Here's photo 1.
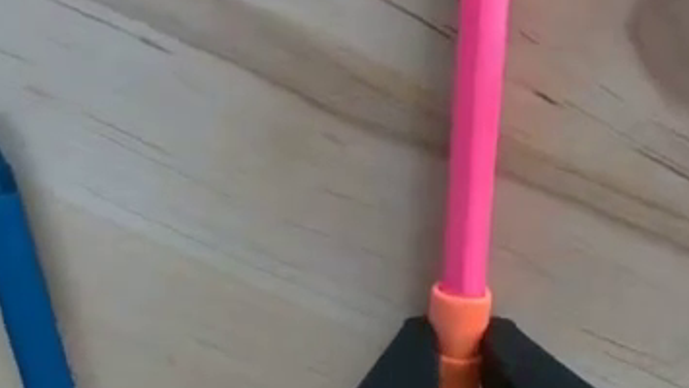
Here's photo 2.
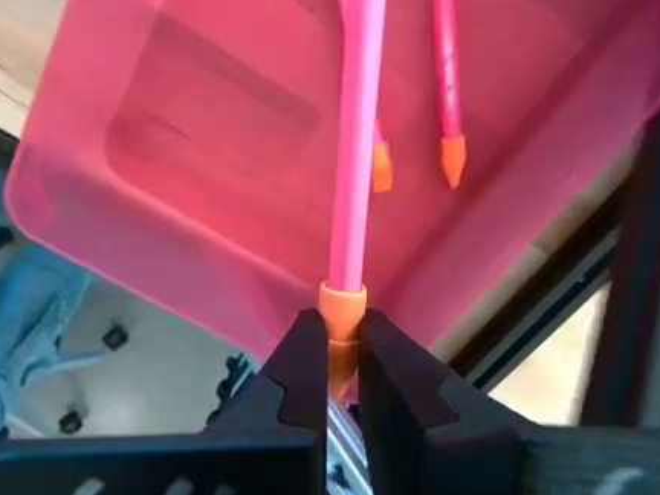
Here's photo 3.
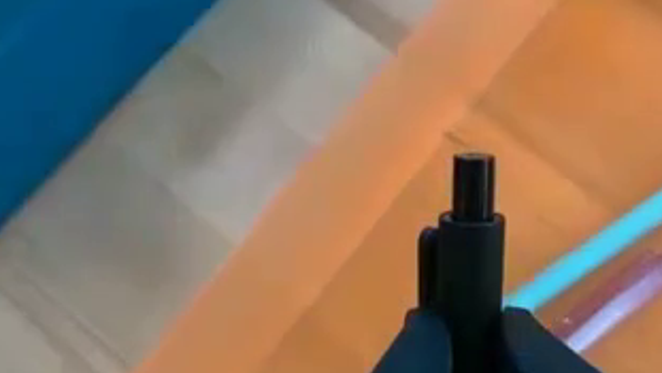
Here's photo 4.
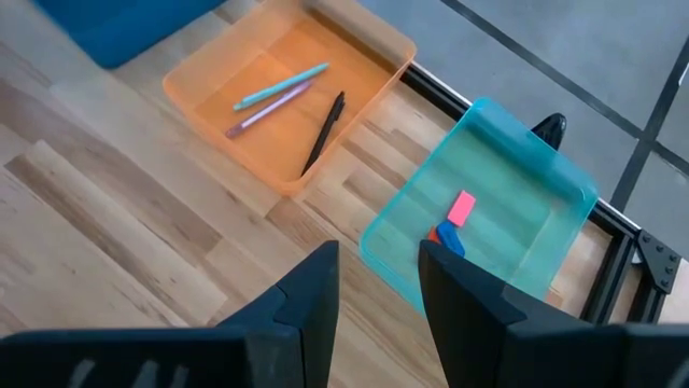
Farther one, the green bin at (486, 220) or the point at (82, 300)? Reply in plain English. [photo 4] Given the green bin at (486, 220) and the point at (82, 300), the farther one from the lens is the green bin at (486, 220).
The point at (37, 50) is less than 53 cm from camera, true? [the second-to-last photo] yep
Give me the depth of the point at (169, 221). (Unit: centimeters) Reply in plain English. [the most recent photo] The camera sees the point at (169, 221) at a depth of 38.5 cm.
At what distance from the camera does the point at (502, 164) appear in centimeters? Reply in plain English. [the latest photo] The distance from the camera to the point at (502, 164) is 48.4 cm.
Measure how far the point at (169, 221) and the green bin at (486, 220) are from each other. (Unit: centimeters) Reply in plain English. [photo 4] distance from the point at (169, 221) to the green bin at (486, 220) is roughly 38.2 cm
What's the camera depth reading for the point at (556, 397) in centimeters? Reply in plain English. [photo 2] The range from the camera to the point at (556, 397) is 30.8 cm.
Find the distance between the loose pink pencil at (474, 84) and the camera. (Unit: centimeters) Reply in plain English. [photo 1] Looking through the camera, the loose pink pencil at (474, 84) is about 9.3 cm away.
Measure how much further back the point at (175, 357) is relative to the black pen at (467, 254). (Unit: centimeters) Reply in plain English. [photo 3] Compared with the black pen at (467, 254), the point at (175, 357) is farther from the lens by 9.4 cm.
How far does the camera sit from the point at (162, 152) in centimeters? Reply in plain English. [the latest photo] Looking through the camera, the point at (162, 152) is about 41.1 cm away.
